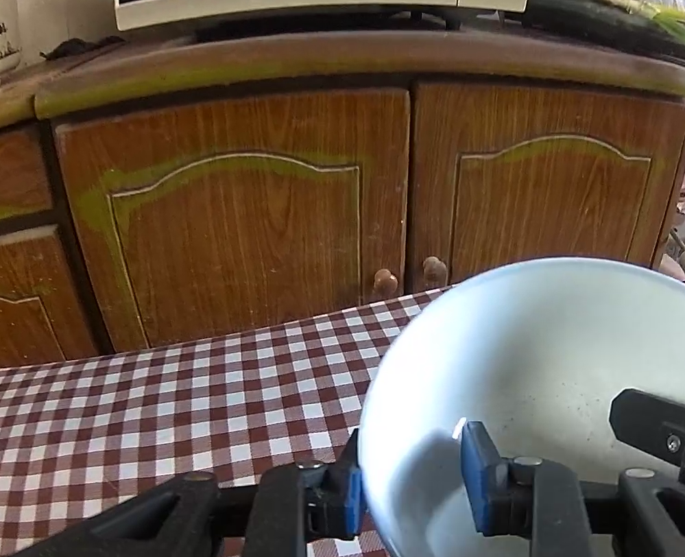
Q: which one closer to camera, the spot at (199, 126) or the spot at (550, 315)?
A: spot at (550, 315)
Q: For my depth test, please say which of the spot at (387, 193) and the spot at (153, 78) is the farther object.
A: spot at (387, 193)
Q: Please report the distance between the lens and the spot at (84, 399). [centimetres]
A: 42.0
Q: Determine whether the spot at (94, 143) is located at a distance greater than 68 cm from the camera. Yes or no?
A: No
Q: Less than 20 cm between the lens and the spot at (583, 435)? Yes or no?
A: Yes
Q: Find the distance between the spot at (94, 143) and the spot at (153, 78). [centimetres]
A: 9.2
